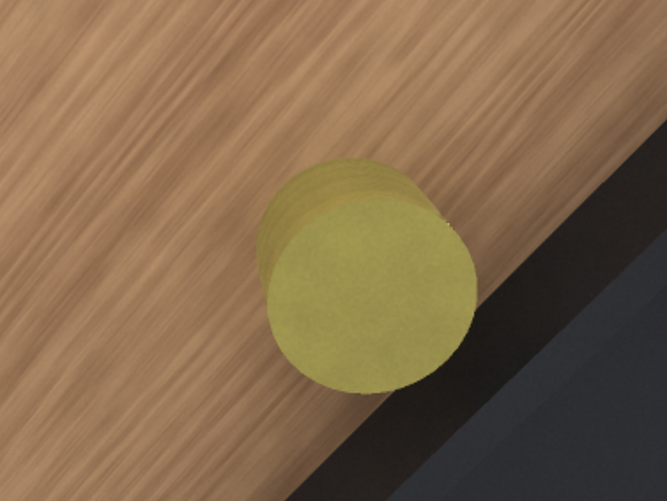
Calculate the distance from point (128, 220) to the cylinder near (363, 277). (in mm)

About 48 millimetres

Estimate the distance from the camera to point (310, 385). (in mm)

About 193 millimetres

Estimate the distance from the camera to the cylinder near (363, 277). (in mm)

About 158 millimetres

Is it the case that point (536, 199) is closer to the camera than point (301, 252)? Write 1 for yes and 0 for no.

0

